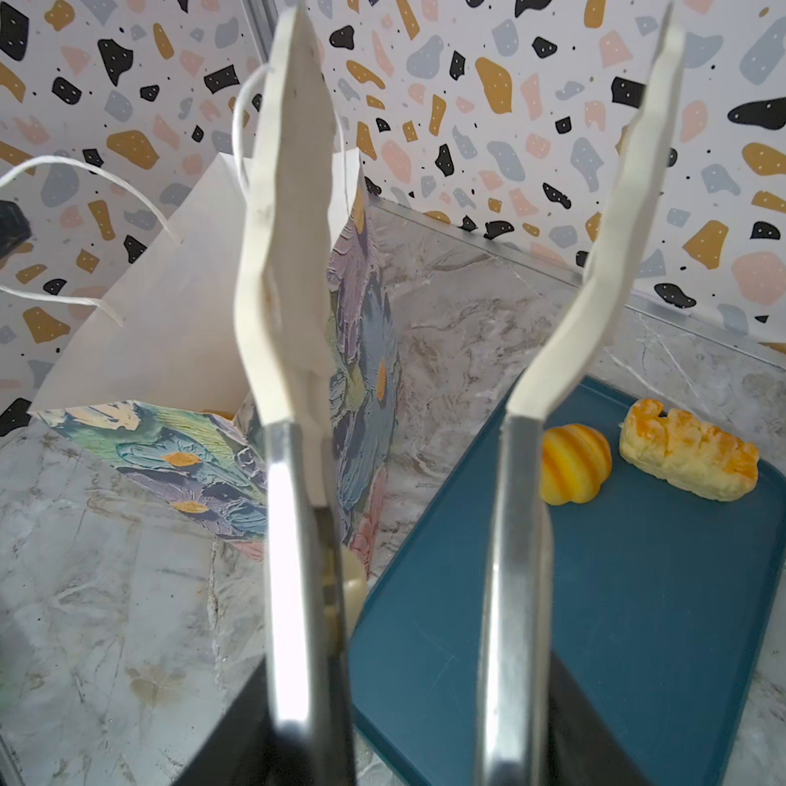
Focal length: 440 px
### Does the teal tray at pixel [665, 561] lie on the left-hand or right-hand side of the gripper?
right

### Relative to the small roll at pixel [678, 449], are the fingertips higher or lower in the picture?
The fingertips are lower in the picture.

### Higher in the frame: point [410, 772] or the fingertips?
In the frame, the fingertips appear higher than point [410, 772].

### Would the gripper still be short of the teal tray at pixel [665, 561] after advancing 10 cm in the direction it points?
Yes.

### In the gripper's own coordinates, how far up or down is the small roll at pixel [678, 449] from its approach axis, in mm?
You'd move 131 mm down.

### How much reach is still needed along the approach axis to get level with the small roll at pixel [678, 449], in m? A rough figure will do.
The small roll at pixel [678, 449]: 0.27 m.

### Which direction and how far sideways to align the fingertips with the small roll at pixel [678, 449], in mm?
Best guess: 238 mm to the right.

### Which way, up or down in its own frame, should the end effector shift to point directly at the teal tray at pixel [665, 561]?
Move the gripper down.

